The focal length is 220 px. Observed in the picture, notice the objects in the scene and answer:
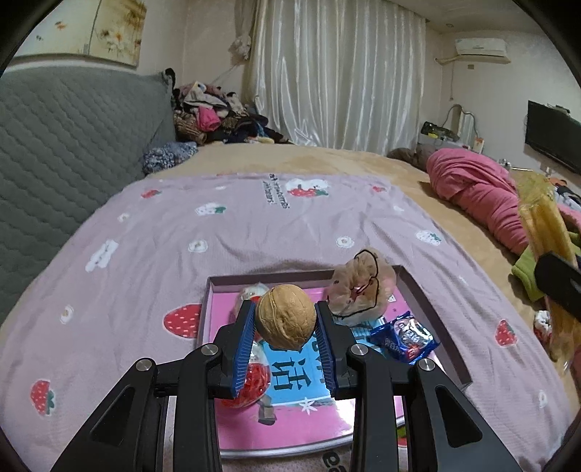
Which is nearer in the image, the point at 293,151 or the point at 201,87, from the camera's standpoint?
the point at 293,151

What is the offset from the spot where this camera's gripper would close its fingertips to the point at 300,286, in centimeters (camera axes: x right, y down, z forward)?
(2.1, 2.0, 19.5)

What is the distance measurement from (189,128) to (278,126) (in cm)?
108.9

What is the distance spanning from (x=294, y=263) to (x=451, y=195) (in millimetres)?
738

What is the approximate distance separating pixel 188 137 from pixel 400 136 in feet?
8.387

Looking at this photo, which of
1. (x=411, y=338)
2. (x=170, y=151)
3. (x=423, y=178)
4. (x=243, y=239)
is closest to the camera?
(x=411, y=338)

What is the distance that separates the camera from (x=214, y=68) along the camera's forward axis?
1.744 meters

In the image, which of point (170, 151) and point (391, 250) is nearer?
point (391, 250)

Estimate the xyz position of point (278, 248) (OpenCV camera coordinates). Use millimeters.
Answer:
(-15, -1, 392)

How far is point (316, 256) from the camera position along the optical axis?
38.2 centimetres

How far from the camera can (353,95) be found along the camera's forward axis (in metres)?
2.043

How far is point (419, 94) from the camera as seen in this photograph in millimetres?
2065

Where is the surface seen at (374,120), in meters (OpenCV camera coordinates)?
(1.064, -1.554, 2.257)

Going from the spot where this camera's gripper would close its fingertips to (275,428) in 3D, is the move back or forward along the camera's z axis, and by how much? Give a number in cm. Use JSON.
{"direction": "forward", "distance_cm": 3.7}

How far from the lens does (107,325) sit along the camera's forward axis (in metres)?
0.226

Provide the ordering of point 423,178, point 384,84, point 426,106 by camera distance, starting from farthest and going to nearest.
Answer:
point 426,106 > point 384,84 > point 423,178

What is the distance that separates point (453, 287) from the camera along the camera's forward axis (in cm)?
33.4

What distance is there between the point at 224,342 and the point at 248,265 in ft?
0.887

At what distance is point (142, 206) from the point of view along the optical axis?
1.631 feet

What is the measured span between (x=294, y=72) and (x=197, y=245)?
2.318m

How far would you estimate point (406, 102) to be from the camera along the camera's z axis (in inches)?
84.19

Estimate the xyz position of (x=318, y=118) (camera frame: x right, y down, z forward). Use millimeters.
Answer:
(343, -1410, 2118)

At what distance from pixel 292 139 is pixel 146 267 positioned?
2.112 meters

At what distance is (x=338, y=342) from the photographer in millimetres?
85

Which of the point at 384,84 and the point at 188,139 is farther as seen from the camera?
the point at 384,84

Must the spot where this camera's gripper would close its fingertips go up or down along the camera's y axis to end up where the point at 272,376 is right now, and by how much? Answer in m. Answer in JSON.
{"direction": "down", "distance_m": 0.105}

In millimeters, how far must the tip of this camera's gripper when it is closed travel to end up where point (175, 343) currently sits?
190
